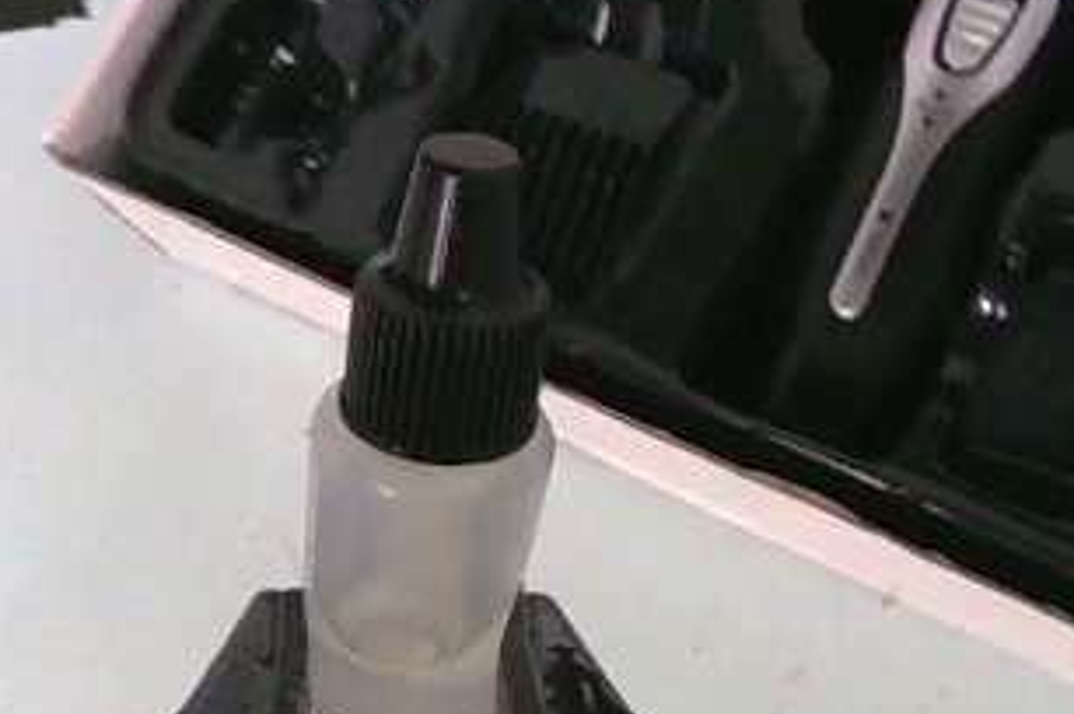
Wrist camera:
**What does the black cap measure lengthwise? Answer in cm.**
2.5 cm.

**How far away from the viewer does the small white bottle sit? Answer in cm.**
11.7 cm.

**How broad is the black cap? Answer in cm.**
1.5 cm.

